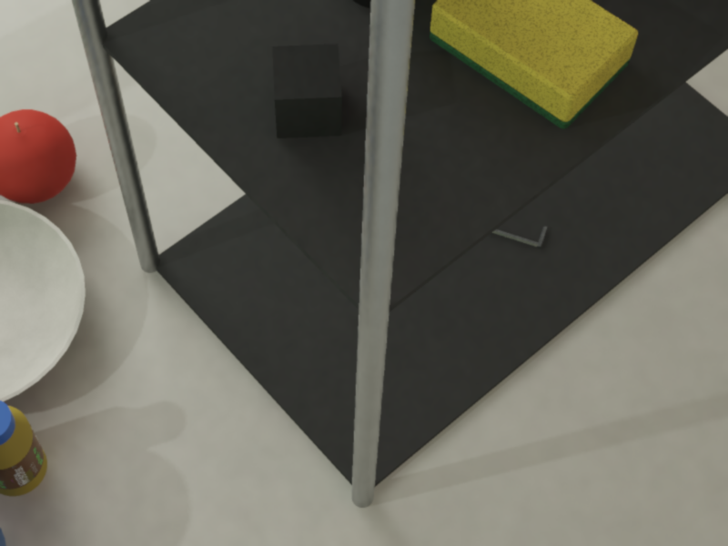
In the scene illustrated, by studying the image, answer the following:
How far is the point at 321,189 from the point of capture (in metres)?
0.739

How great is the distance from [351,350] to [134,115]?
0.286 metres

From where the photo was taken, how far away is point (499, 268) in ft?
3.388

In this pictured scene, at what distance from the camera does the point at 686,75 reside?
2.570 ft

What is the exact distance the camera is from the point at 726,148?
1.093m

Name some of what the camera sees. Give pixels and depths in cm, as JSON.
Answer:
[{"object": "hex key", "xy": [525, 240], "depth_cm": 104.2}]

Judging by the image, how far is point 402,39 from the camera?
48.5 cm

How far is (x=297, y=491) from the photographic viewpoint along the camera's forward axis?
3.103ft

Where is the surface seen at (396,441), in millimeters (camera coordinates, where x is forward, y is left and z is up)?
(961, -24, -123)

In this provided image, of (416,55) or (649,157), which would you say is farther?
(649,157)

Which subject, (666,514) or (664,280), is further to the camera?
(664,280)

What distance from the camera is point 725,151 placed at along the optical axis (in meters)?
1.092

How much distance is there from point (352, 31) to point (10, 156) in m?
0.341

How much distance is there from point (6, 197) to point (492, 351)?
39.6 centimetres

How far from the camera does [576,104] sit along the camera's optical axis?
74.6cm

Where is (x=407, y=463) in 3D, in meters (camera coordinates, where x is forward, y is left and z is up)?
(0.958, -0.031, -0.139)

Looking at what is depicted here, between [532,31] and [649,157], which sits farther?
[649,157]

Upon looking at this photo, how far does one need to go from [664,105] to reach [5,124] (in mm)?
541
